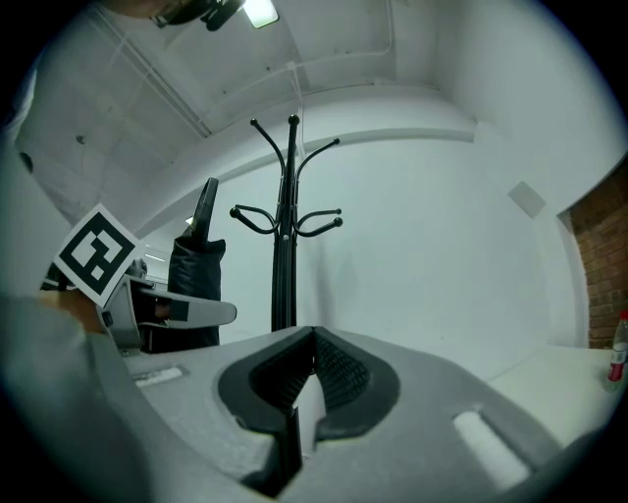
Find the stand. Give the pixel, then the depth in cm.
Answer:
[285, 246], 34cm
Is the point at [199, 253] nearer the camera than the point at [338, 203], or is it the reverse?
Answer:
point at [199, 253]
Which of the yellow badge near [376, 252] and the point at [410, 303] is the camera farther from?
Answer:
not in the image
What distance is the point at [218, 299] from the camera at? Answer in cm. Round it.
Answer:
17
